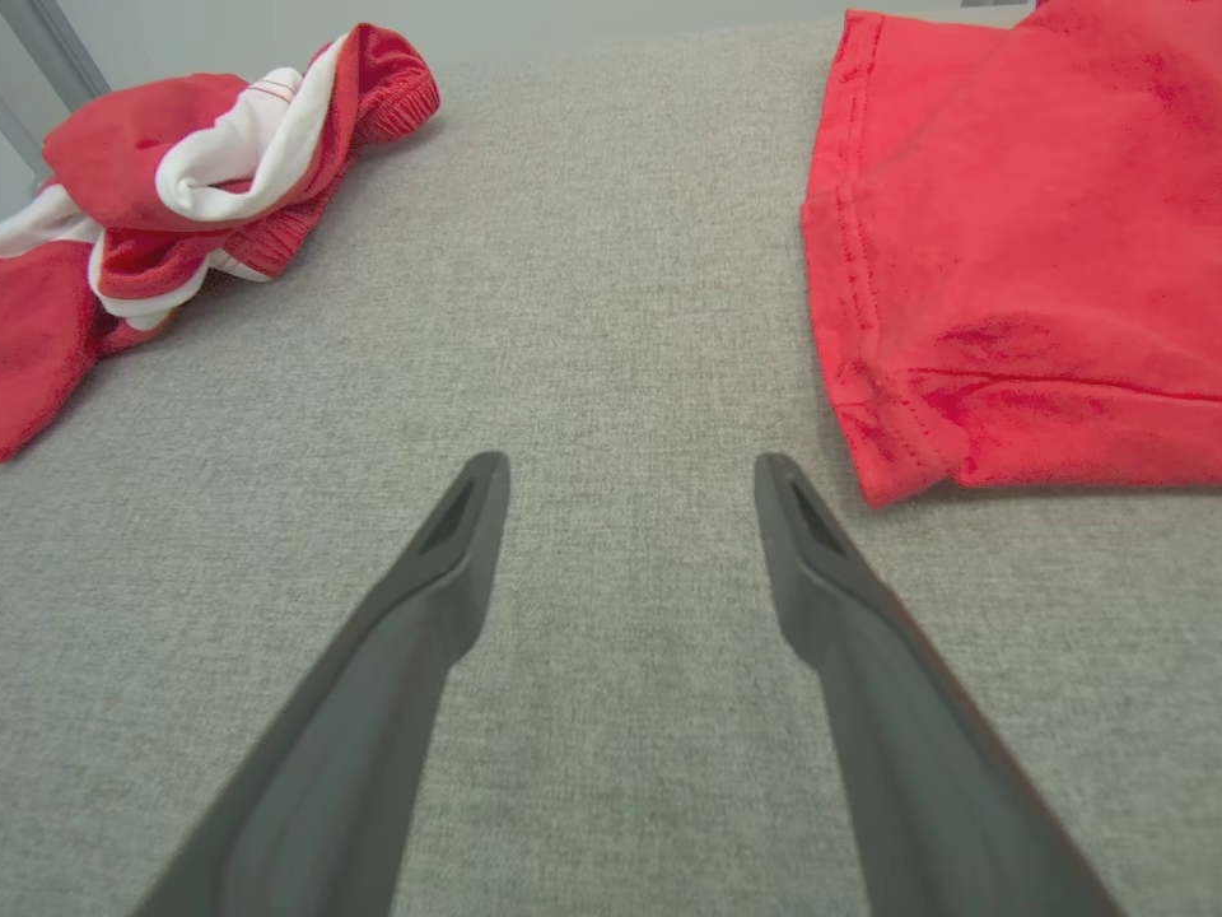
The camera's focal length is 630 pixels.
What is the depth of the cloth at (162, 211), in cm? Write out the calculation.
True span ≈ 6.1 cm
Edge pixels: (89, 104), (205, 274)
Apparent span = √((205 - 89)² + (274 - 104)²) = 206 px
Distance = focal length × true span / apparent span = 630 × 6.1 / 206 = 18.7 cm
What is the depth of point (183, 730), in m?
0.132
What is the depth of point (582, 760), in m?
0.120
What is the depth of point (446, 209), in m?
0.234
